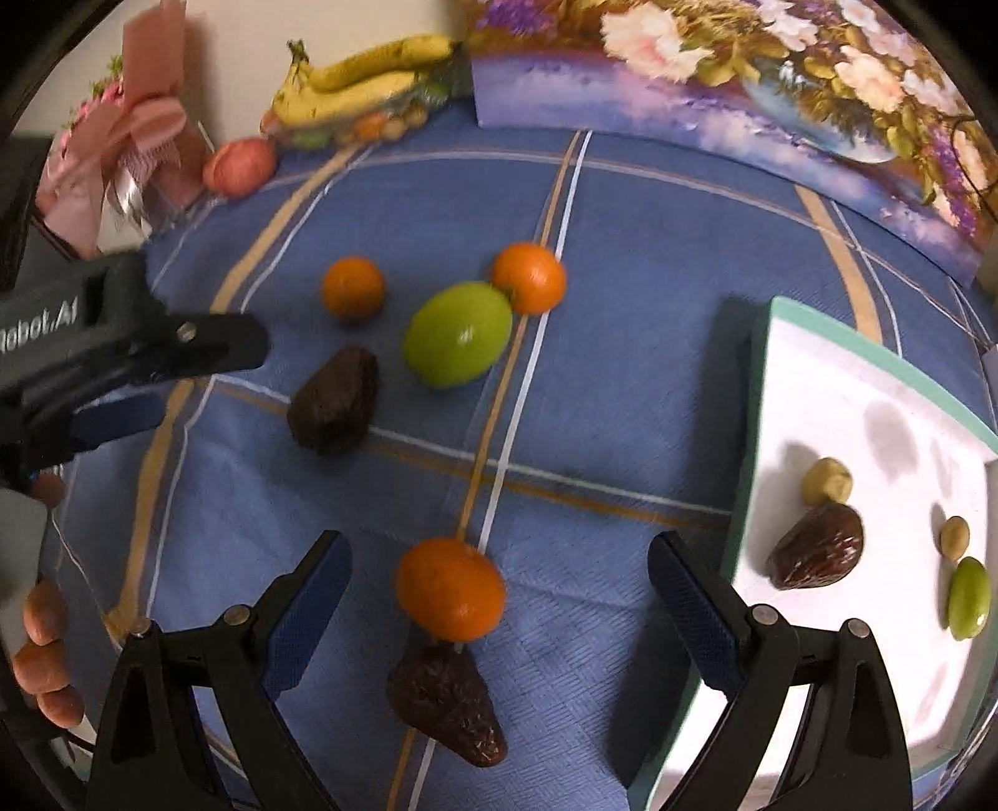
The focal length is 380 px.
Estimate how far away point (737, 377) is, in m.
0.154
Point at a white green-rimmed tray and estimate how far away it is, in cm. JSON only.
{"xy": [819, 409], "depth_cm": 14.0}
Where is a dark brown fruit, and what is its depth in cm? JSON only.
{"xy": [330, 412], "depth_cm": 14.7}
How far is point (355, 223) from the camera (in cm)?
22.6
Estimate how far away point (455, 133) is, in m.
0.265
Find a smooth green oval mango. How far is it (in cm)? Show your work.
Pixel: (459, 333)
Opposite edges: (414, 369), (506, 298)
Apparent size = √((506 − 414)² + (369 − 298)²) = 116 px
Physical size ≈ 4.8 cm
Distance = focal length × physical size / apparent size = 380 × 4.8 / 116 = 15.7 cm
